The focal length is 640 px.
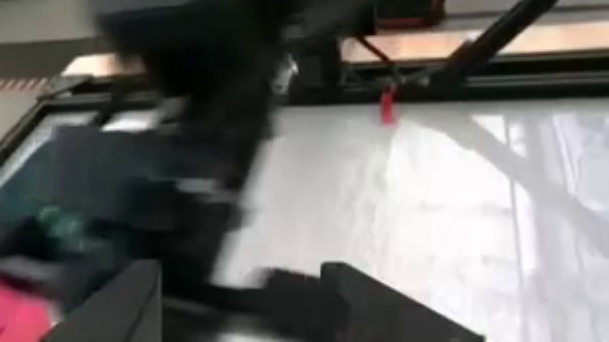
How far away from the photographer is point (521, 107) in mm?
693

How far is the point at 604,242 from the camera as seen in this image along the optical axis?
529mm

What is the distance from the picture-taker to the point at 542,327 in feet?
1.530

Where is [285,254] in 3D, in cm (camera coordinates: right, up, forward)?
(-1.8, -7.1, 55.1)

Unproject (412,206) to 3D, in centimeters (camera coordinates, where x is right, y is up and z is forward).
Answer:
(9.0, -3.1, 58.5)

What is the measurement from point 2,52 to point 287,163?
3.183 m

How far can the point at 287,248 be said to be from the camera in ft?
1.821

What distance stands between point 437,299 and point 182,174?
307mm

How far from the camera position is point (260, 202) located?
61.1 centimetres

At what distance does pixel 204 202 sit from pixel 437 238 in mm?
330

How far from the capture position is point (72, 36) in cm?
334.6

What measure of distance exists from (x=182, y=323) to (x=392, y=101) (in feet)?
1.710

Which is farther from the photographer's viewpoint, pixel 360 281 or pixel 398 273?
pixel 398 273

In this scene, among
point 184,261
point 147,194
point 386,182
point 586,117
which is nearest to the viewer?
point 147,194

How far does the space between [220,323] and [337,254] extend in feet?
1.005

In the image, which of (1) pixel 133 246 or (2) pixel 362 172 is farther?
(2) pixel 362 172

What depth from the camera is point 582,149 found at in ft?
2.060

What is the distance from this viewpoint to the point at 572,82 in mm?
699

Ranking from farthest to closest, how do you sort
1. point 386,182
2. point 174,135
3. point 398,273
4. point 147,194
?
point 386,182 → point 398,273 → point 174,135 → point 147,194

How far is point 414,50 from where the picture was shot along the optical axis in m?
0.797

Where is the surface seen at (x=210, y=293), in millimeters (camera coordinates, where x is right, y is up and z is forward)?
(-37, -48, 248)

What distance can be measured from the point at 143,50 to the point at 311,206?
36.6 centimetres

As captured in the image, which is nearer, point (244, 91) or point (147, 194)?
point (147, 194)
